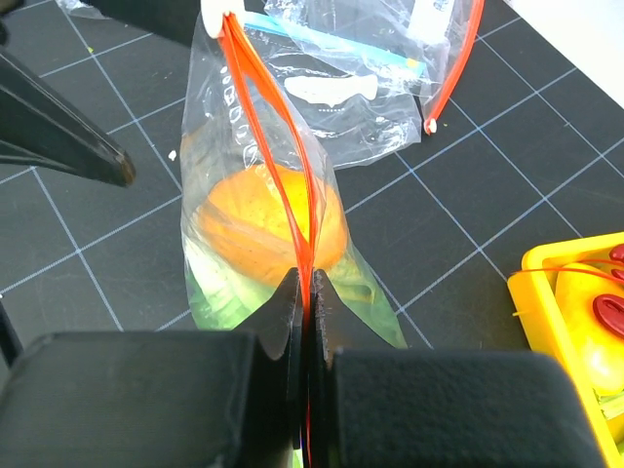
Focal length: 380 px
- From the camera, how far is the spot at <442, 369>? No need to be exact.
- 3cm
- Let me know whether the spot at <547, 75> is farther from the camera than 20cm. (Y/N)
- Y
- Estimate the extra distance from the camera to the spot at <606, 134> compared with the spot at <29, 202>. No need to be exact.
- 10cm
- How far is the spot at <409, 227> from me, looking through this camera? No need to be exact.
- 39cm
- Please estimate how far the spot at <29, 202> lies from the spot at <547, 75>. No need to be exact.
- 61cm
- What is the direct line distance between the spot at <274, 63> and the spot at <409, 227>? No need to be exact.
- 23cm
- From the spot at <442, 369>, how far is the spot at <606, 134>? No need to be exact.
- 57cm
